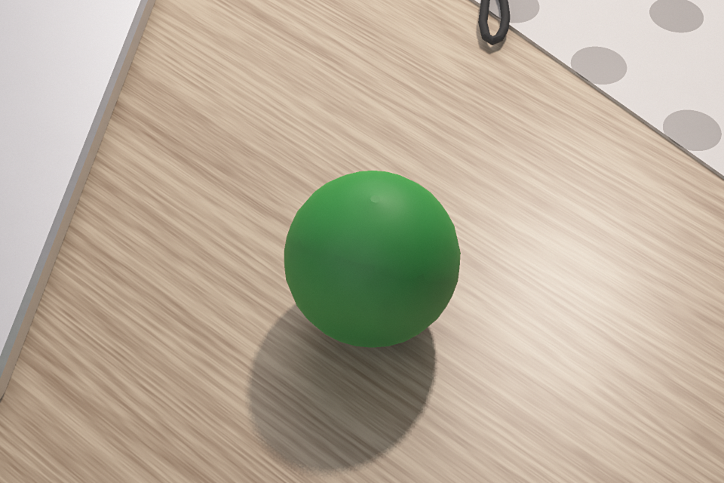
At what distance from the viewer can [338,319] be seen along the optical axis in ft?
1.48

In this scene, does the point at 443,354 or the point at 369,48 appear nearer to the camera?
the point at 443,354

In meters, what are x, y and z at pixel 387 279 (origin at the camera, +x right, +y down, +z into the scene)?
(0.008, 0.012, 0.442)

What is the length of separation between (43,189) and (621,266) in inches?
7.98

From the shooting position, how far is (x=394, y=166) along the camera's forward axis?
53.6 cm

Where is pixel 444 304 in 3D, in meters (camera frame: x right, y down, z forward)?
(0.026, 0.020, 0.460)

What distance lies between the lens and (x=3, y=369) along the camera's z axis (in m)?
0.46

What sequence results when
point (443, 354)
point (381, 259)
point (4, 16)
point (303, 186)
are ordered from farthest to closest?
point (4, 16)
point (303, 186)
point (443, 354)
point (381, 259)

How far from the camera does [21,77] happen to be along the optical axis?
544mm

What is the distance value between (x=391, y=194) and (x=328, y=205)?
0.02m

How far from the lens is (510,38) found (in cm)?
58.4

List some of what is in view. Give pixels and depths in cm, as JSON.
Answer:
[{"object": "ball", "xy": [372, 259], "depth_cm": 44.1}]

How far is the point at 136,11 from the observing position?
0.57 meters

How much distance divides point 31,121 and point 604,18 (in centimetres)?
23.2

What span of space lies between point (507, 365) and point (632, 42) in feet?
0.56

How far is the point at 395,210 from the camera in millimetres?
446

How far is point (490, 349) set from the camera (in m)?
0.48

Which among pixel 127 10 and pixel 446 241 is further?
pixel 127 10
